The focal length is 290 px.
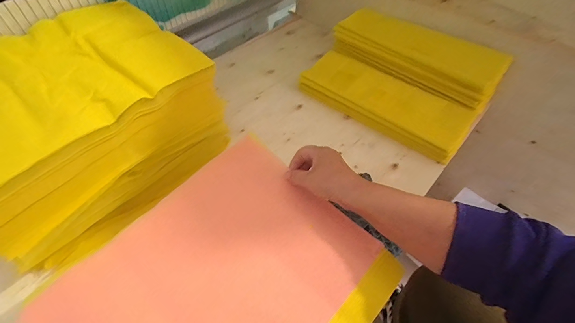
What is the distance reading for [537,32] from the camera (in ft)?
1.901

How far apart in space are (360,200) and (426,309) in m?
0.211

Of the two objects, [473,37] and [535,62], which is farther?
[473,37]

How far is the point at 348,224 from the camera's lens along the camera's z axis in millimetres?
391

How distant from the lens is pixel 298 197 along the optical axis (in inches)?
15.91

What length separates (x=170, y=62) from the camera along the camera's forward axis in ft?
1.394

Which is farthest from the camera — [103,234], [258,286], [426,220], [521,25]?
[521,25]

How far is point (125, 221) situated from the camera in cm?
49.8

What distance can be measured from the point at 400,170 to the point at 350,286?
296 mm

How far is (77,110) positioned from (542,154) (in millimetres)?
939

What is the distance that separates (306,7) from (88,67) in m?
0.728

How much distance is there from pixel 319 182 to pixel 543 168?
0.677 m

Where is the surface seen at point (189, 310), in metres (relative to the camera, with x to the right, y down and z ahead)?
(-0.112, 0.170, 0.329)

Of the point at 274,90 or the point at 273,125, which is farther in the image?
the point at 274,90

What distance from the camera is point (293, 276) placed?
351mm

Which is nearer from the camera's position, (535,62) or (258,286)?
(258,286)

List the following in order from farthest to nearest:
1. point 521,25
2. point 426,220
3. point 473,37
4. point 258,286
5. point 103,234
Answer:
point 473,37 > point 521,25 > point 103,234 > point 258,286 > point 426,220

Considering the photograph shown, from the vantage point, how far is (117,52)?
43.6cm

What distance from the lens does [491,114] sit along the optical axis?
715 mm

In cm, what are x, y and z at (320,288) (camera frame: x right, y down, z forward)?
(3.9, 15.1, 34.2)

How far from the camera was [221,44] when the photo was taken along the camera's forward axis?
911mm

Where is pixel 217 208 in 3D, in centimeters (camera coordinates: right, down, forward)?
(-9.8, 6.6, 40.4)

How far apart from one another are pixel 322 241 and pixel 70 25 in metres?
0.522
